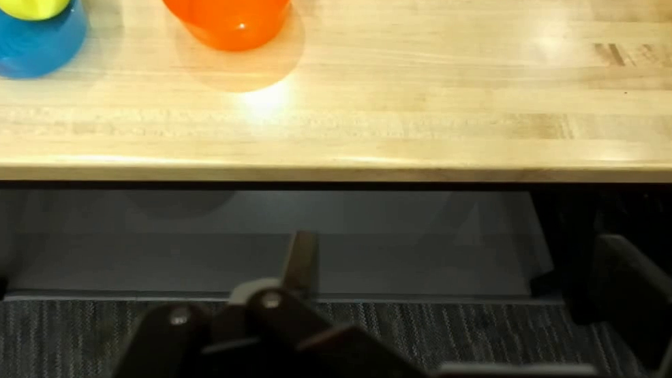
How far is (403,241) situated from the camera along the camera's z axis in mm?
1460

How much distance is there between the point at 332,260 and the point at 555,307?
2.173ft

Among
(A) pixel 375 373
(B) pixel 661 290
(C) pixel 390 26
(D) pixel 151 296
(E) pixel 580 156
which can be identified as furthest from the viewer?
(D) pixel 151 296

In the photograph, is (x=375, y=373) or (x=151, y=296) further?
(x=151, y=296)

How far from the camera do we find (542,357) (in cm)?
136.5

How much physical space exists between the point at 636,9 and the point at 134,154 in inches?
20.19

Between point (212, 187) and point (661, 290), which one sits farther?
point (212, 187)

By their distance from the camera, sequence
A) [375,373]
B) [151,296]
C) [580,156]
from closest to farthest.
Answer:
1. [375,373]
2. [580,156]
3. [151,296]

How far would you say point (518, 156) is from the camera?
44.2 cm

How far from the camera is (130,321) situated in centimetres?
140.4

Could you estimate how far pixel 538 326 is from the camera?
4.578 ft

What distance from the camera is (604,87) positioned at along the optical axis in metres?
0.47

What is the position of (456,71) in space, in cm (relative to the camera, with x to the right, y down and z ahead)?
(11.6, -11.3, 47.4)

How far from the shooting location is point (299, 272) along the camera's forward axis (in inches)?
5.03

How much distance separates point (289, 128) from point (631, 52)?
0.35 metres

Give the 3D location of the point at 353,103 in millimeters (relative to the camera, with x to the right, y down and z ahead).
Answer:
(16, -79, 460)

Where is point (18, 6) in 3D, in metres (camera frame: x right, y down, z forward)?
(-0.269, -0.155, 0.444)

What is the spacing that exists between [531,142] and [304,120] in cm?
20.7

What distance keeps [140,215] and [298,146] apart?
1153mm

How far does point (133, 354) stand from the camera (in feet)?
0.31

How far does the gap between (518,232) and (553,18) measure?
108.2 centimetres

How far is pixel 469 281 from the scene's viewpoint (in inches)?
56.27

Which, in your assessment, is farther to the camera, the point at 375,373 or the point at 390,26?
the point at 390,26
